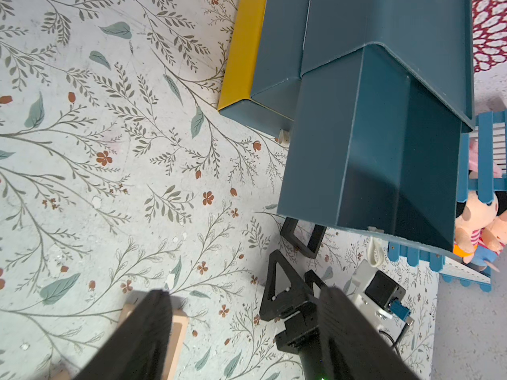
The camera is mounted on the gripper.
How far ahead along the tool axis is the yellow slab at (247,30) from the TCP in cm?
29.7 cm
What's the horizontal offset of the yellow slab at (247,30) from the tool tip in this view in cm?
left by 0.5 cm
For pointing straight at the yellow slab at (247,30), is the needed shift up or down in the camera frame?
up
